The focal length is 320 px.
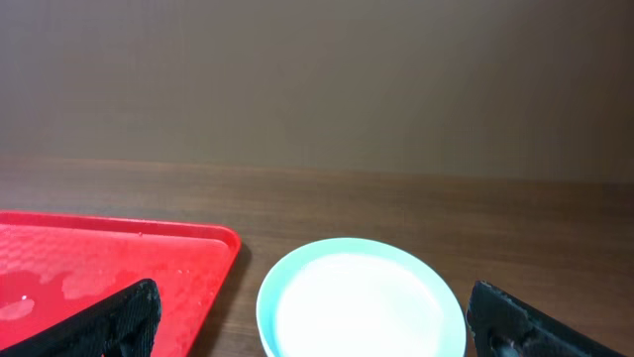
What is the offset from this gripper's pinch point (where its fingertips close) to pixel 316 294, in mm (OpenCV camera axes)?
(3, 82, 226)

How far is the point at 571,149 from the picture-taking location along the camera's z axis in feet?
1.816

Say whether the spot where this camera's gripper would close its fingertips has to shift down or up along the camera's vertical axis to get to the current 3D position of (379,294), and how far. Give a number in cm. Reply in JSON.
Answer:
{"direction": "down", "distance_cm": 8.3}

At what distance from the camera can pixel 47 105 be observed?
63.9 centimetres

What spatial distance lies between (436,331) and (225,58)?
513 millimetres

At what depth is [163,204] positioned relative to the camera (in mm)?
505

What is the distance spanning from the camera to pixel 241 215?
474 millimetres

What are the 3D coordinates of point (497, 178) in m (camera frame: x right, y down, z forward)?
(0.340, 0.001, 0.591)

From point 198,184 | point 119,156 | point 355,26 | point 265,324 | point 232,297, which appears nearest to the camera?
point 265,324

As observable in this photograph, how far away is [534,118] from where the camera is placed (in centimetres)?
54.0

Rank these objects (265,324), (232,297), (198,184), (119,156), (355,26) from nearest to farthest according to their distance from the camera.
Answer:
(265,324) → (232,297) → (355,26) → (198,184) → (119,156)

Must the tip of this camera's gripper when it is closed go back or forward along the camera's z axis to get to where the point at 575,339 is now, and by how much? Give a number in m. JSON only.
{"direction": "back", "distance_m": 0.034}

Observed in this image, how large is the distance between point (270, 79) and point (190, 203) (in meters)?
0.251

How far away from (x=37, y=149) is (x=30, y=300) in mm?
512

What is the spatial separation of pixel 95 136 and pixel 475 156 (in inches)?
29.45

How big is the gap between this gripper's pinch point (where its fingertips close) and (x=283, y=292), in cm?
23.7

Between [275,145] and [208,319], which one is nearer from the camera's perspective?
[208,319]

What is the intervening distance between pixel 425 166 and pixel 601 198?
28.1cm

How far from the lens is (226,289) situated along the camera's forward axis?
341 millimetres

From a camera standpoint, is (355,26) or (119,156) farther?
(119,156)

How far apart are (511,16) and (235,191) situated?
51.2 centimetres

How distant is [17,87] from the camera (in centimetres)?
63.0

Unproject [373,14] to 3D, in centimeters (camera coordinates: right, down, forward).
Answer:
(9.4, -25.5, 50.2)

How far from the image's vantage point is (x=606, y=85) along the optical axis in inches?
19.93

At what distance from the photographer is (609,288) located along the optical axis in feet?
1.131

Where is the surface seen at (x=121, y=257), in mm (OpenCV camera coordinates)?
(-232, 96, 384)

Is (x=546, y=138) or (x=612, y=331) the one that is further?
(x=546, y=138)
